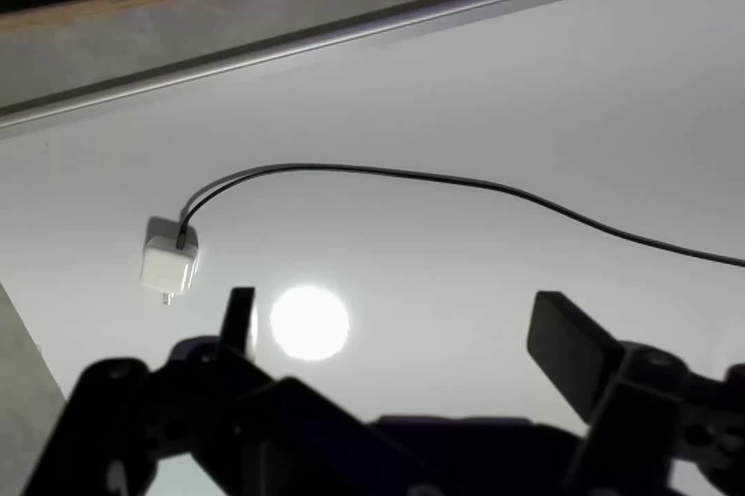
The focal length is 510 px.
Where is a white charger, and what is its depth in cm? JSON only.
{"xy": [170, 262], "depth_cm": 45.8}
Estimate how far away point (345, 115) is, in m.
0.429
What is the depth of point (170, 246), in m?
0.458
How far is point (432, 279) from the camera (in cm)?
49.4
